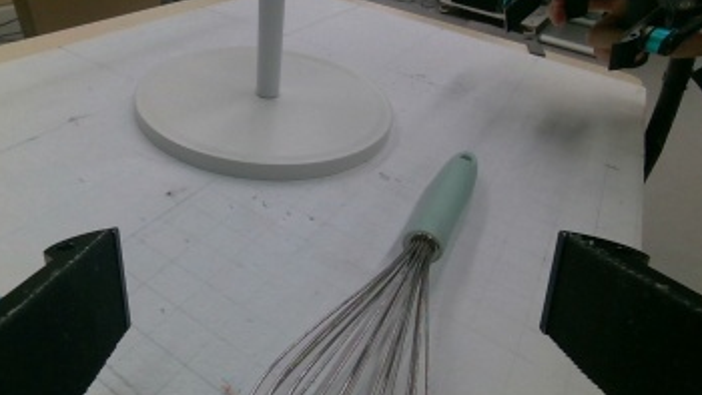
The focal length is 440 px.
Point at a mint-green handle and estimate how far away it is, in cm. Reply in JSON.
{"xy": [446, 197], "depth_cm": 25.6}
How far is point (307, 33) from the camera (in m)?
0.521
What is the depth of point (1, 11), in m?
2.146
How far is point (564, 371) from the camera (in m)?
0.201
